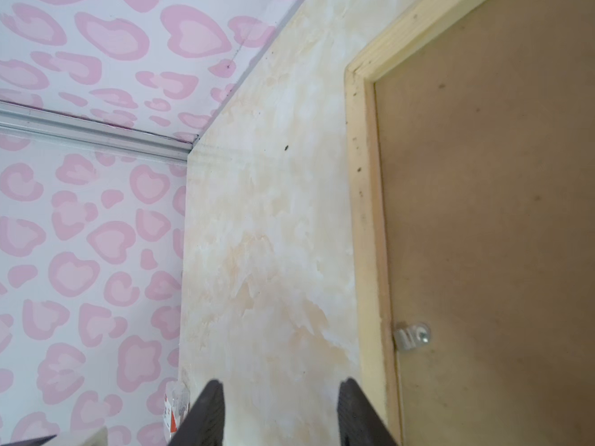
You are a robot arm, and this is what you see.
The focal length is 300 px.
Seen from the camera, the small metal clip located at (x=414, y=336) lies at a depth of 13 cm.
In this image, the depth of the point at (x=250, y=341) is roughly 27 cm.
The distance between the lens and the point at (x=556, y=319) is 9 cm.
